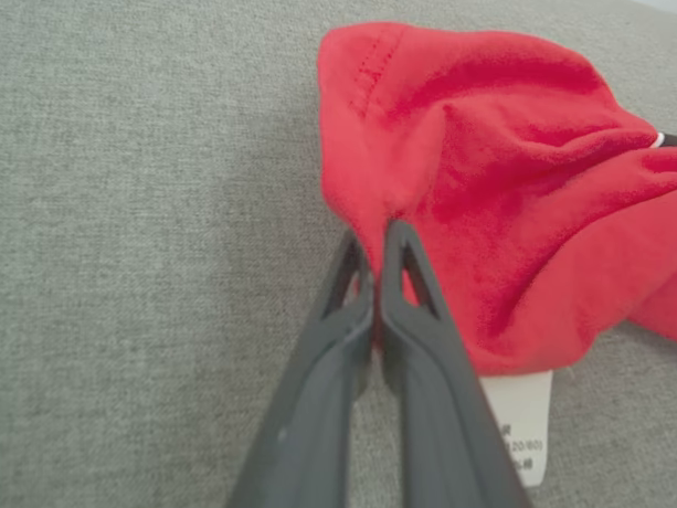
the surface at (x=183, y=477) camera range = 122 millimetres
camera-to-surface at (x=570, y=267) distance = 142 millimetres
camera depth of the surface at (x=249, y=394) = 133 millimetres
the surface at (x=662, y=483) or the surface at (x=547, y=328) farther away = the surface at (x=662, y=483)
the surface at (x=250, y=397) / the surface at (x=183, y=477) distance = 21 millimetres
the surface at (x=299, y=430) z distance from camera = 65 millimetres
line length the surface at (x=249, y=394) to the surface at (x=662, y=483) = 119 millimetres
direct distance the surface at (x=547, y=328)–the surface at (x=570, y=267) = 19 millimetres
